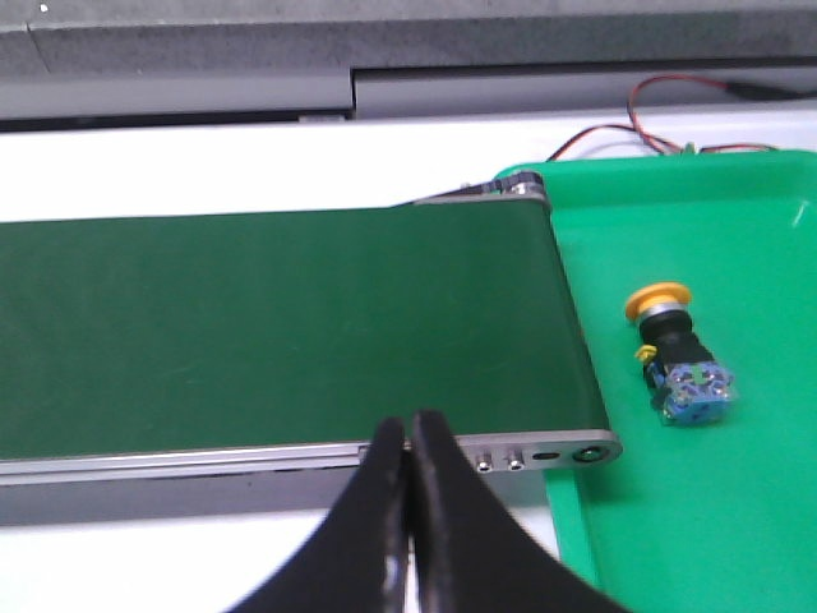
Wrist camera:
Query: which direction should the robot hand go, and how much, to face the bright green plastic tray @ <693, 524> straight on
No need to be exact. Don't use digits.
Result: fourteen centimetres right and fourteen centimetres down
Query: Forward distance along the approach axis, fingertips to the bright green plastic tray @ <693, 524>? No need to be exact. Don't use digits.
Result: fifteen centimetres
